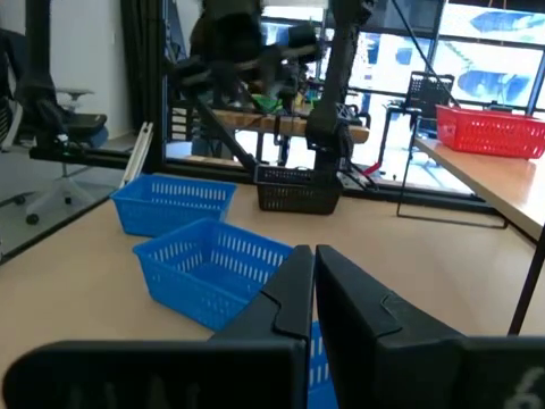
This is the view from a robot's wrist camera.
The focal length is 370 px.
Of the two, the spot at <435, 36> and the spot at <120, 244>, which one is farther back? the spot at <435, 36>
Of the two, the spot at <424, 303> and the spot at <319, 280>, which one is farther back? the spot at <424, 303>
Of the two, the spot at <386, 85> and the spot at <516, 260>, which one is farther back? the spot at <386, 85>
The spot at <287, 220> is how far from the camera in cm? The depth is 60.8cm.
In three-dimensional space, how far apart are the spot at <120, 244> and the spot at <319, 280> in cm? Roughly 44.6cm.
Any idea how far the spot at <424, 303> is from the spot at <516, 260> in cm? Somewhere around 23.0cm.
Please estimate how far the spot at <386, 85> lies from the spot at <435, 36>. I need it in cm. That's roughly 59.1cm.
